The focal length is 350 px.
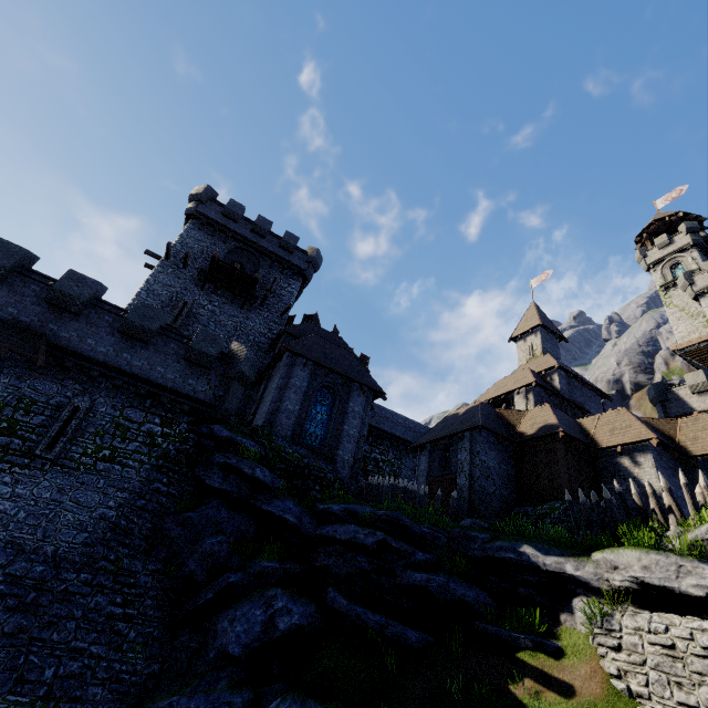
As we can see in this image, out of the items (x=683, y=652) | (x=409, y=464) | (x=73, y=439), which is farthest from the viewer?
(x=409, y=464)

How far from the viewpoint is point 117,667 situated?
11.8 metres

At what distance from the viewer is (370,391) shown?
2247 cm

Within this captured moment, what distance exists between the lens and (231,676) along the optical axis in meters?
11.1

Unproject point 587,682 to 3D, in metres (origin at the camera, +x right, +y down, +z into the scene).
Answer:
(6.26, 8.77, 9.47)

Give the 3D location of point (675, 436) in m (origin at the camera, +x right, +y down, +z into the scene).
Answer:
(18.94, 4.86, 20.86)

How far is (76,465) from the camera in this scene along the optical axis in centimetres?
1407

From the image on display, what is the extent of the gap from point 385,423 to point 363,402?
630 inches

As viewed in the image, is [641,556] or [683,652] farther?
[641,556]

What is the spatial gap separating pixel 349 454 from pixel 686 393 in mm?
31394

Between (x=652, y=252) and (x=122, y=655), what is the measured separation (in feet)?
211

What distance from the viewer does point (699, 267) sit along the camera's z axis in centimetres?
4188

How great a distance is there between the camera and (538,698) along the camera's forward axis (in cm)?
952

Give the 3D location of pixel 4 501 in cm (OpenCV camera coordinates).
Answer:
(-1251, 529, 1269)

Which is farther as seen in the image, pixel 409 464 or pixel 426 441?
pixel 409 464

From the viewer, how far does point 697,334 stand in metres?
39.2

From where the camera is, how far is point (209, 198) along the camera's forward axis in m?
28.9

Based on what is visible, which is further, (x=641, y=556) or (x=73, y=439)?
(x=73, y=439)

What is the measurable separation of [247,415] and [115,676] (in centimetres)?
1385

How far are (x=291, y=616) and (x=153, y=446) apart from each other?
29.7 feet

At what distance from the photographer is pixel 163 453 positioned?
617 inches

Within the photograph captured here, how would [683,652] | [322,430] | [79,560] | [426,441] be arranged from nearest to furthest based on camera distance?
[683,652] < [79,560] < [322,430] < [426,441]

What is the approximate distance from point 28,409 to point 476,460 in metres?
21.5
